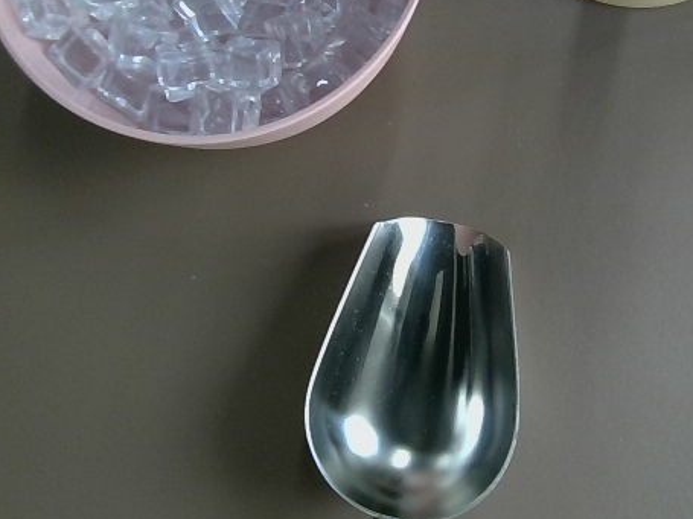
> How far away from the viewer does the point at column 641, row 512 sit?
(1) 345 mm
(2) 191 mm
1
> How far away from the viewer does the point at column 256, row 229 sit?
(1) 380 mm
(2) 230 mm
1
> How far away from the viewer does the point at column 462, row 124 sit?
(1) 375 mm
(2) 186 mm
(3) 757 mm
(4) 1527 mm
1
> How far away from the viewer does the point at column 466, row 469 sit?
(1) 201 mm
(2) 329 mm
2
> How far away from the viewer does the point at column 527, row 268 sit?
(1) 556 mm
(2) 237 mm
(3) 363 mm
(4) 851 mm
3
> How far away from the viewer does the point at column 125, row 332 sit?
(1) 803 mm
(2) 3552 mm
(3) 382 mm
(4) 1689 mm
3
